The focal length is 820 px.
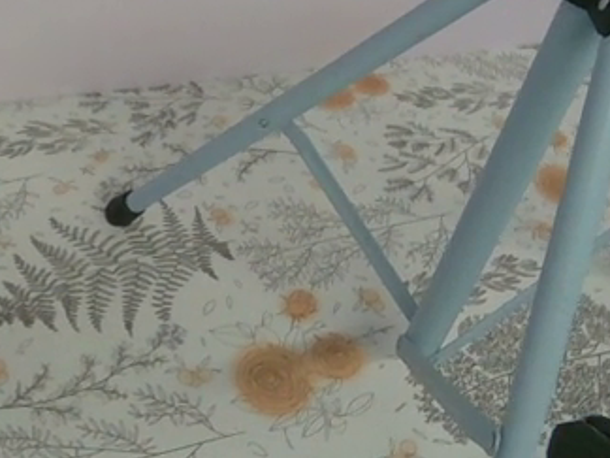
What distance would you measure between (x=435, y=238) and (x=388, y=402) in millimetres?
134

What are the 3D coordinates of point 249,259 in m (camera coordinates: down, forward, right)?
(0.018, 0.518, -0.036)

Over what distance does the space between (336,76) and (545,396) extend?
156 millimetres

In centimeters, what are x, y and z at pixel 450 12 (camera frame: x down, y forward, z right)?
(-8.3, 32.2, 5.4)

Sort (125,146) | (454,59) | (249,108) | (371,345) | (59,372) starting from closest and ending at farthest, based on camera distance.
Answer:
(59,372) → (371,345) → (125,146) → (249,108) → (454,59)

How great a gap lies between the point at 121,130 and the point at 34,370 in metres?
0.204

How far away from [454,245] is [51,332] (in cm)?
22.4

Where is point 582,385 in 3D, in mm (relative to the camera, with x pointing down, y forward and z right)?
(87, 507, 153)

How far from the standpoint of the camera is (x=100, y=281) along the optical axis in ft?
1.577

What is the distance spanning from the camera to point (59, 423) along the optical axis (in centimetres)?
41.6

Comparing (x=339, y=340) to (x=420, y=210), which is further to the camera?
(x=420, y=210)

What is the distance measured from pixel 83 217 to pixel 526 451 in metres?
0.309

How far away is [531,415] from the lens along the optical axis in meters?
0.303

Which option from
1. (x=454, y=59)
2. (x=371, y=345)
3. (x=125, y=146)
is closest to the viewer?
(x=371, y=345)

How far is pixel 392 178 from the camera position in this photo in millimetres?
595

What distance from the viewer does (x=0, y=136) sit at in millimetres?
544

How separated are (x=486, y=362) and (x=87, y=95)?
330 mm

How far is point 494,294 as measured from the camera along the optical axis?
541 mm

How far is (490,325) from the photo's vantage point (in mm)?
496

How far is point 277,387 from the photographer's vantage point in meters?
0.461

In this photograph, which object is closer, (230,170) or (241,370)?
(241,370)

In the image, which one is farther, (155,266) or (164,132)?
(164,132)

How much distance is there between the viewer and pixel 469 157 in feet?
2.055
